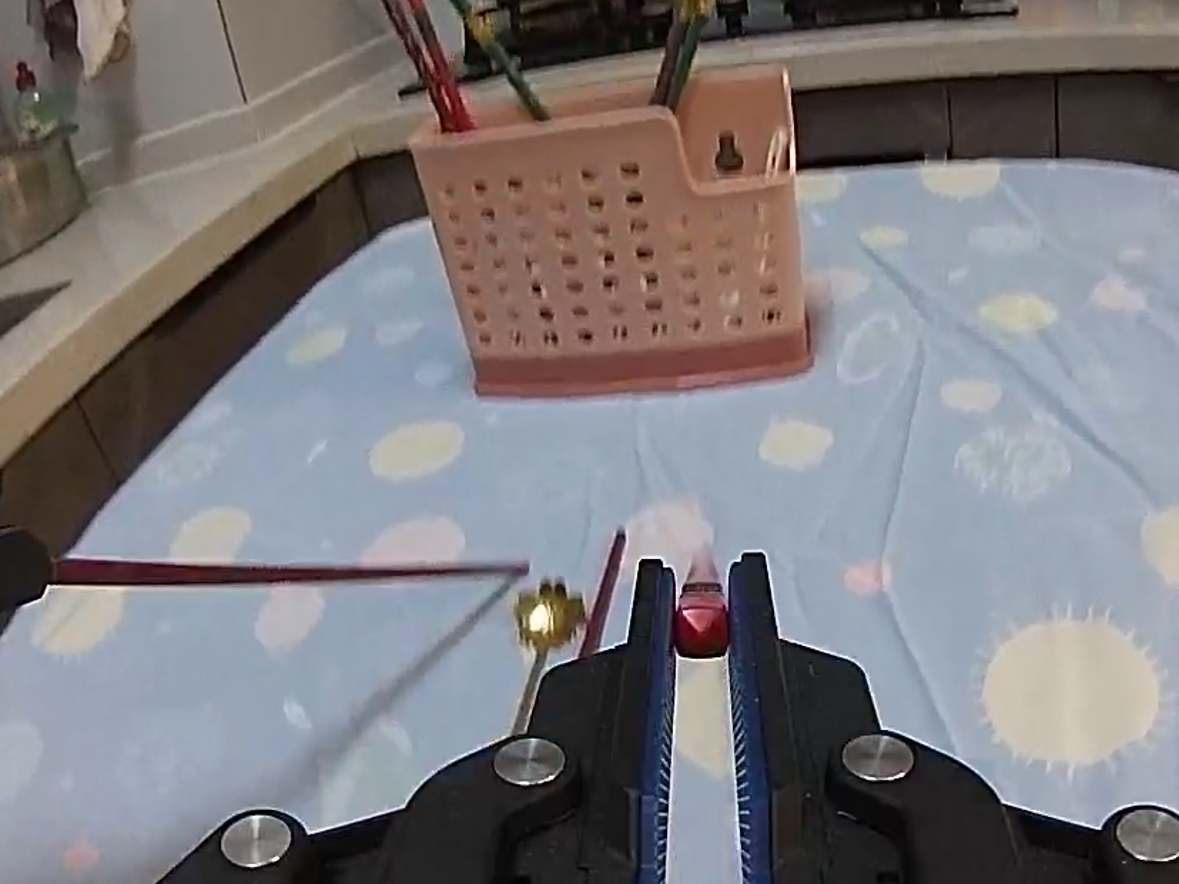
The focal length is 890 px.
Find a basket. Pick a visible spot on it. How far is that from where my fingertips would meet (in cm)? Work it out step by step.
Where the fingertips would meet: pixel (713, 615), depth ≈ 12.9 cm
Basket: pixel (600, 253), depth ≈ 42.3 cm
Forward = object depth - fingertip depth = 42.3 - 12.9 = 29.4 cm
Right of the fingertips ≈ -5.2 cm
Down from the fingertips ≈ -9.4 cm
Total distance = sqrt(forward^2 + right^2 + down^2) = sqrt(29.4^2 + (-5.2)^2 + (-9.4)^2) = 31.3 cm
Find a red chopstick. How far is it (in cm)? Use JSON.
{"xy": [331, 573], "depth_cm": 35.9}
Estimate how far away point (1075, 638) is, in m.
0.278
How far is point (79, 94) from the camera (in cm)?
94.8
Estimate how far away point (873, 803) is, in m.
0.070
